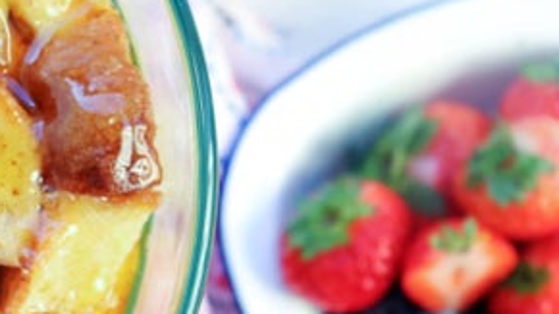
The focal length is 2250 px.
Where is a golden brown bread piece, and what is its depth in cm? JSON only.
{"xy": [93, 108], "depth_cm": 41.9}
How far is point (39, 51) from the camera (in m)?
0.434
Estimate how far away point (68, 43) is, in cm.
43.0
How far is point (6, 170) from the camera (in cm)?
42.4
